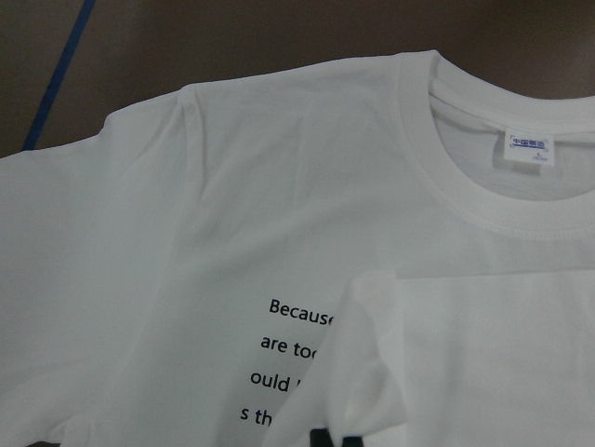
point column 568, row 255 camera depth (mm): 266
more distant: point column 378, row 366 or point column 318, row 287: point column 318, row 287
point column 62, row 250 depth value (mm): 308
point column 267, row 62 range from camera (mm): 321
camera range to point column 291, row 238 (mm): 289
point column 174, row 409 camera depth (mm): 274
